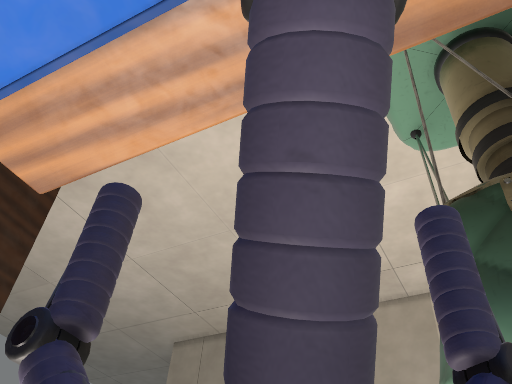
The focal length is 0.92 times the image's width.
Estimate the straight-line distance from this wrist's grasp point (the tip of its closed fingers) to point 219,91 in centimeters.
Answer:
37.8

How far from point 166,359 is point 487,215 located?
100.14 inches

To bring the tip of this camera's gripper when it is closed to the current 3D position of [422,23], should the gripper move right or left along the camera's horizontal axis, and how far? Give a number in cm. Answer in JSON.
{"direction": "right", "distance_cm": 14.3}

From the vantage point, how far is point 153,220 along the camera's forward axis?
1845mm

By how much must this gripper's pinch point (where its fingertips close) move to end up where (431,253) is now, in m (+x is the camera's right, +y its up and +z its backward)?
(0.042, -0.034, -0.006)

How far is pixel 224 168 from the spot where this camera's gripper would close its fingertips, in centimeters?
148.8

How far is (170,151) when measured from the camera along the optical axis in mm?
1571

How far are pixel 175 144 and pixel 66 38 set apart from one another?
110.5 cm

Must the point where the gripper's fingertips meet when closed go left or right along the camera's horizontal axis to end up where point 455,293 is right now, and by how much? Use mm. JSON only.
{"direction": "right", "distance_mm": 44}

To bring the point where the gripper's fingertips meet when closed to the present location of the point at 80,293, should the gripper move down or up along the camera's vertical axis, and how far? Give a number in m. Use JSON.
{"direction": "down", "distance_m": 0.042}

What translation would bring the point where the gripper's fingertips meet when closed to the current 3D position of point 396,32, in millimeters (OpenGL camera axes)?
(121, 131, -304)

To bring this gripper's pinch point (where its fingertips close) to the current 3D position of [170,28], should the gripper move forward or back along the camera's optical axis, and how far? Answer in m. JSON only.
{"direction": "forward", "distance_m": 0.316}

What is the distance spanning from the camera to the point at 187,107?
1.680 ft

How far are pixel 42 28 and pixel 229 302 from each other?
76.93 inches

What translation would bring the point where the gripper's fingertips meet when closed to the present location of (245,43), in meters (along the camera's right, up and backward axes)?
(-0.018, 0.126, -0.322)

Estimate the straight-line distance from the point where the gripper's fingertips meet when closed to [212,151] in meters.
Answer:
1.442

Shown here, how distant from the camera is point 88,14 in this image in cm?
42.6

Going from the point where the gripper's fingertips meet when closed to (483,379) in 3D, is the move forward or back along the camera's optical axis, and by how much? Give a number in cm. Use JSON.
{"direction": "back", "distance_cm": 1.9}

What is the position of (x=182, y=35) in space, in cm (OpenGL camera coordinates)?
(-7.0, 14.9, -45.0)

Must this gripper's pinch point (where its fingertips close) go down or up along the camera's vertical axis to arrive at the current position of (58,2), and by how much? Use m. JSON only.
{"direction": "up", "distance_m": 0.152}
